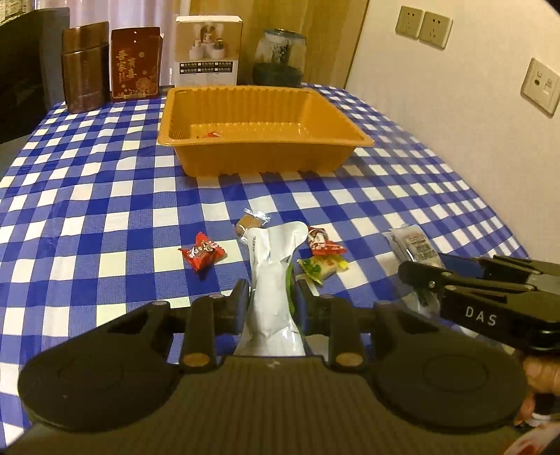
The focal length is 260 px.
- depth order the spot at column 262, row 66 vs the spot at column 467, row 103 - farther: The spot at column 262, row 66.
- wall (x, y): column 455, row 123
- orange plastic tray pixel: column 259, row 138
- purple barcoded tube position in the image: Not in view.
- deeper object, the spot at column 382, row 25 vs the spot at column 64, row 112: The spot at column 382, row 25.
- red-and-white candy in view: 1.
